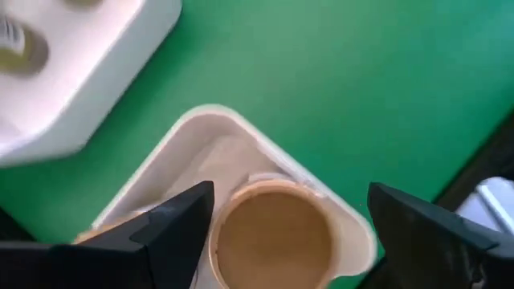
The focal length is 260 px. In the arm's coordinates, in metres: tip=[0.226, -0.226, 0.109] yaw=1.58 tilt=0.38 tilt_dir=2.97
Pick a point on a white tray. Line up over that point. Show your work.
White tray: at (70, 108)
Where the gripper would land: (262, 173)
Offset right in the picture ≈ -0.139 m
Offset up in the picture ≈ 0.048 m
Picture right, in the arm's axes = (cos(yaw), sin(yaw)) = (cos(1.58), sin(1.58)) = (-0.009, 1.000)
Picture up, in the arm's axes = (-sin(yaw), cos(yaw)) = (-1.000, -0.009)
Move = offset right × picture right + offset up × picture up = -0.139 × (-0.009, 1.000) + 0.048 × (-1.000, -0.009) = (-0.047, -0.139) m
New position = tip + move = (0.226, -0.226) + (-0.047, -0.139) = (0.179, -0.365) m
Distance to move = √((-0.047)² + (-0.139)²) = 0.147 m
Already lined up (within 0.02 m)? 0.147 ≥ 0.02, so no
